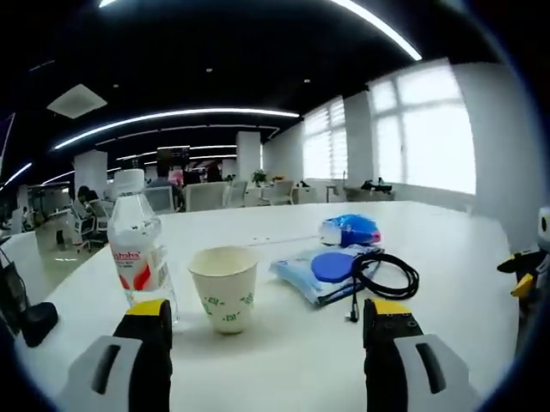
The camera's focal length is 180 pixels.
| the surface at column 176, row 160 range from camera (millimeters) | 2992 |
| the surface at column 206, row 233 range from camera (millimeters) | 560 |
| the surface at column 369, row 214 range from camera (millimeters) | 814 |
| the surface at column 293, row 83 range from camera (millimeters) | 3018 |
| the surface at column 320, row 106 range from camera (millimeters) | 3934 |
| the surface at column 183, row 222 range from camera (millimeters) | 706 |
